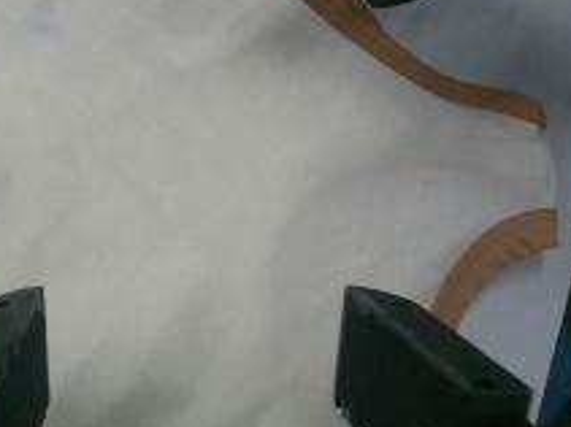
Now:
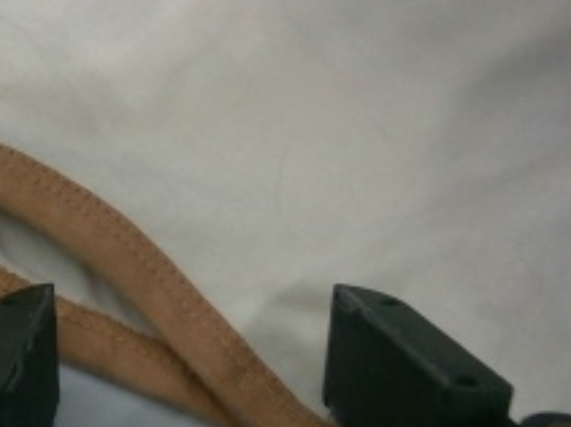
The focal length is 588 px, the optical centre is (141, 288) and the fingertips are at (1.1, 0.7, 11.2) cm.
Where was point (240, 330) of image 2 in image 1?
out of view
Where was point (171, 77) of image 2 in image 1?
[29, 255]
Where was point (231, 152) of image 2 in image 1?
[92, 320]
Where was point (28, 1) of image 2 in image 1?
out of view
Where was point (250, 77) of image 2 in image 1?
[99, 244]
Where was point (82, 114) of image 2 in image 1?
out of view
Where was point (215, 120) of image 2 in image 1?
[74, 291]
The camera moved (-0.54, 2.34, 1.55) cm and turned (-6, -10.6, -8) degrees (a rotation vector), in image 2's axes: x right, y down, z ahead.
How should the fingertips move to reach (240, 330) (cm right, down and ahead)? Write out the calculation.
Match in image 1: out of view, so can't triangulate
Depth by eye ≈ 11.5 cm
Right of the camera = (x - centre x) · depth / focal length = (240 - 141) · 11.5 / 588 = 1.9 cm
Down from the camera = (y - centre y) · depth / focal length = (330 - 288) · 11.5 / 588 = 0.8 cm
Offset = (right, down, depth) - fingertips = (1.9, 0.8, 11.5) - (1.1, 0.7, 11.2) = (0.8, 0.1, 0.3) cm
Between the fingers? yes
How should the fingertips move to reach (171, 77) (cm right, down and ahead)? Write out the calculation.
Match in image 1: (29, 255)
Lens distortion: small
Corrected for the turn = (29, 255) rotated by (6, 10.6, 8) degrees = (148, 186)
Parallax in y = 186 - 77 = 109 px
Pixels from centre = 186 - 288 = -102 px
Depth = (focal length · move down - pixels from centre · move ahead) / parallax = (588 · 2.34 - (-102) · 1.55) / 109 = (1375.92 - (-158.1)) / 109 = 1534.02 / 109 = 14.1 cm
Right of the camera = (x - centre x) · depth / focal length = (171 - 141) · 14.1 / 588 = 0.7 cm
Down from the camera = (y - centre y) · depth / focal length = (77 - 288) · 14.1 / 588 = -5.1 cm
Offset = (right, down, depth) - fingertips = (0.7, -5.1, 14.1) - (1.1, 0.7, 11.2) = (-0.4, -5.8, 2.9) cm
Between the fingers? no
